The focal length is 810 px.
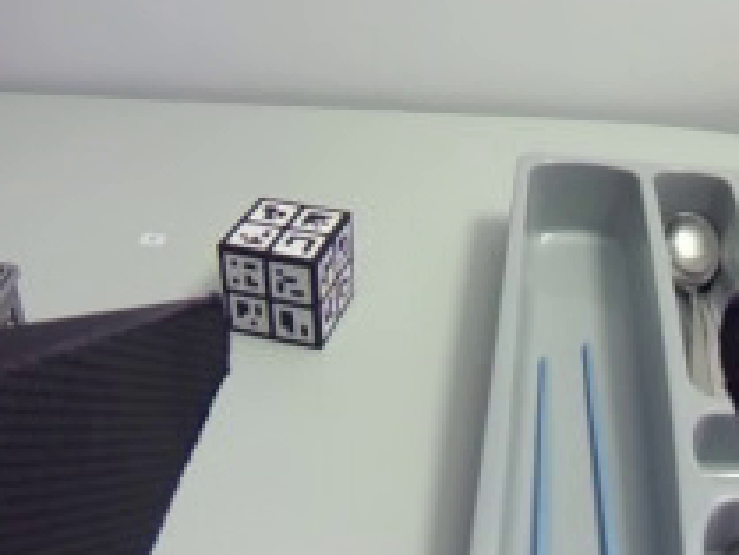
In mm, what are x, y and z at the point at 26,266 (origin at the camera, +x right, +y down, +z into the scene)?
(-241, 2, 532)

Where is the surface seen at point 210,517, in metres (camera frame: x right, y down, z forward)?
(-0.075, 0.114, 0.361)

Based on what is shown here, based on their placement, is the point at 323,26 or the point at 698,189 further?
the point at 323,26

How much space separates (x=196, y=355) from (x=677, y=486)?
27.2 centimetres

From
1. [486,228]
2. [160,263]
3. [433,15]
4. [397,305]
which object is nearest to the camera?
[397,305]

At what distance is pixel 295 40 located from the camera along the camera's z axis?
0.761 metres

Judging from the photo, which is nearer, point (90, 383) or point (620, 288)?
point (90, 383)

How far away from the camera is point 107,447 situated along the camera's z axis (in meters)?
0.079

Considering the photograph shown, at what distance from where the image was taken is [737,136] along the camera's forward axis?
2.328 ft

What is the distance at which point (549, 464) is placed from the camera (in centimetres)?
38.3

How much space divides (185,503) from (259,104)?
20.53 inches

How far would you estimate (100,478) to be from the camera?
78 mm

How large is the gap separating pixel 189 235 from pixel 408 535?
0.301m

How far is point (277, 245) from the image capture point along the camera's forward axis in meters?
0.448

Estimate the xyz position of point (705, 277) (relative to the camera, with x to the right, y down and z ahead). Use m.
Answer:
(0.216, 0.005, 0.492)

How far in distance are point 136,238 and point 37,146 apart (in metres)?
0.214

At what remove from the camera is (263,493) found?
0.375 metres

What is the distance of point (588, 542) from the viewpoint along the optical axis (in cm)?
33.9

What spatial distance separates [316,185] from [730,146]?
0.384 metres

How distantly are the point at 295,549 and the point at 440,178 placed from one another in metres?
0.374

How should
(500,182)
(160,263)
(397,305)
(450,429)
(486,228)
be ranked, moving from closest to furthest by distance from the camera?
(450,429)
(397,305)
(160,263)
(486,228)
(500,182)

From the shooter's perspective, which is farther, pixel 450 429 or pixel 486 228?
pixel 486 228

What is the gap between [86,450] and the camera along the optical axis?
75 millimetres
